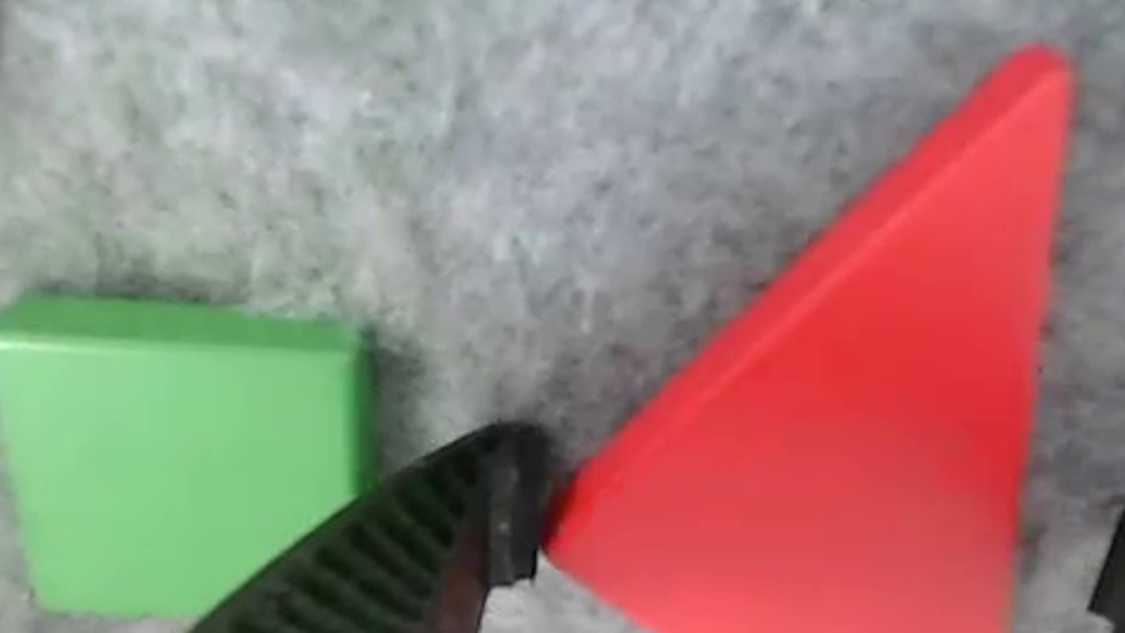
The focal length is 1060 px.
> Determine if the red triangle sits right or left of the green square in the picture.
right
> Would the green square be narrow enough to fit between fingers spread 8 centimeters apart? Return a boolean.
true
